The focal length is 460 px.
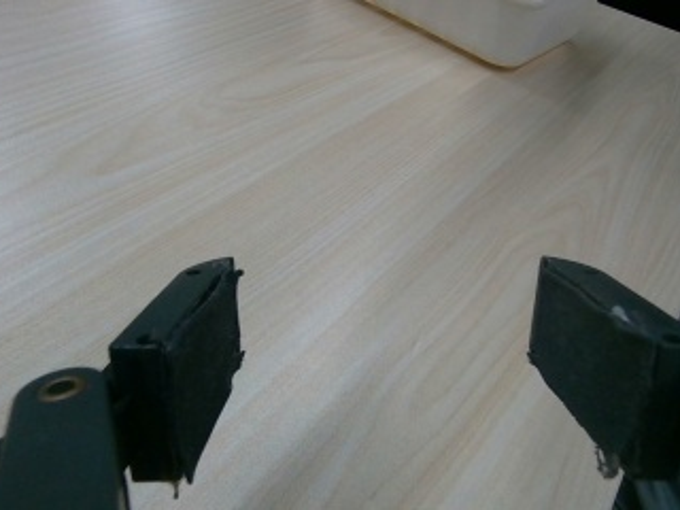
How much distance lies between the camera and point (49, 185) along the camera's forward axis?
212mm

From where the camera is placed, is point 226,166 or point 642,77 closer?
point 226,166

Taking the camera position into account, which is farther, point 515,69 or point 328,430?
point 515,69

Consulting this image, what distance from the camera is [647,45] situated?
421 mm

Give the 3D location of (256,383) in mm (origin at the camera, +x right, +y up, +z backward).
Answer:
(-29, -45, -163)

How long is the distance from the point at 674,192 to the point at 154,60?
33.2cm

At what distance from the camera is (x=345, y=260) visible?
0.673ft

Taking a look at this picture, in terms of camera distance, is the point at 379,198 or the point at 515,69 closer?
the point at 379,198

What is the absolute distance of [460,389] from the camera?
0.559 feet

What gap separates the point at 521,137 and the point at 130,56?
0.831ft

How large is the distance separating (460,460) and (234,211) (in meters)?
0.141

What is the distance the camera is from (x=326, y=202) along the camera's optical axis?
0.746ft

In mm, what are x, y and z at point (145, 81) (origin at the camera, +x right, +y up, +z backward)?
(-116, 104, -277)

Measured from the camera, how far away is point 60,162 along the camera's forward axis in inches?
8.76

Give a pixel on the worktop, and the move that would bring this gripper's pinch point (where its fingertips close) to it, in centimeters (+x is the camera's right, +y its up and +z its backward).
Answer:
(222, 160), offset (-7.3, 5.6, -12.5)

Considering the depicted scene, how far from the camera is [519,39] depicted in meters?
0.322

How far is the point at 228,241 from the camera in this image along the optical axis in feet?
0.668

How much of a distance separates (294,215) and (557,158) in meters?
0.171

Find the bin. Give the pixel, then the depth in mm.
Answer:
(496,28), 320 mm
